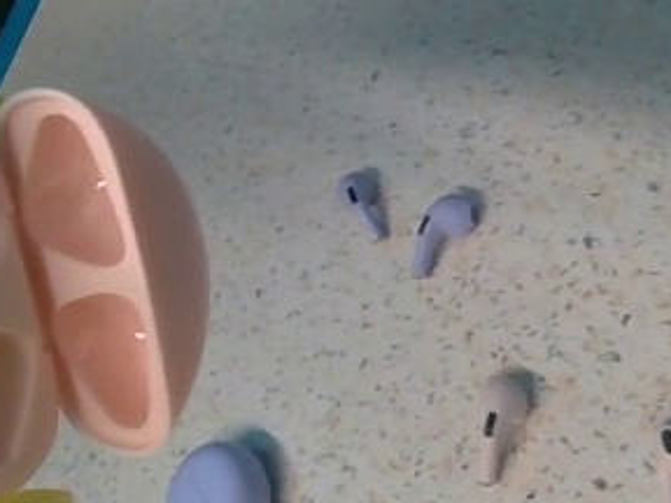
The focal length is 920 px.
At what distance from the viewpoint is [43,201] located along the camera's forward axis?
11.2 centimetres

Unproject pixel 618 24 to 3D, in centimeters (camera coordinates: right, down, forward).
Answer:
(9.7, -7.8, 30.6)

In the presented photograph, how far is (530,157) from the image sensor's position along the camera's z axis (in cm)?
31.5

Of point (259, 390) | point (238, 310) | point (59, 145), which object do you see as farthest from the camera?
point (238, 310)

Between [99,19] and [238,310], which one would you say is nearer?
[238,310]

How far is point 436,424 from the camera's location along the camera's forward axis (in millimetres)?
308

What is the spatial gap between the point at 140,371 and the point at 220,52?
0.389 metres

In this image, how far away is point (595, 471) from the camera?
26.4 centimetres

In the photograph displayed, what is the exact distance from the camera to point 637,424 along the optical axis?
0.259m

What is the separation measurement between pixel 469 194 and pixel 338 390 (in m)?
0.087

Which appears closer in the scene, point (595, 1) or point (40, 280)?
point (40, 280)

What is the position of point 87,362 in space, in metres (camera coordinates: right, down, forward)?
(-0.031, 0.014, 0.115)

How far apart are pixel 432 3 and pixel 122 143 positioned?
0.294 metres

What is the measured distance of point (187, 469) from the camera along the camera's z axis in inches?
14.08

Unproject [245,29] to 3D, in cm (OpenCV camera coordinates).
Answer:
(-4.6, -11.5, 46.8)

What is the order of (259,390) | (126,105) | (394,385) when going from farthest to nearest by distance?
(126,105) > (259,390) > (394,385)

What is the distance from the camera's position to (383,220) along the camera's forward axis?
1.168 feet

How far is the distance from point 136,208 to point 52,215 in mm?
14

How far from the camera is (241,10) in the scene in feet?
1.567

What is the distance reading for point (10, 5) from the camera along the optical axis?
0.745 meters

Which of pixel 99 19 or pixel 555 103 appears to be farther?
pixel 99 19

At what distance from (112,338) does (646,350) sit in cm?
19.3
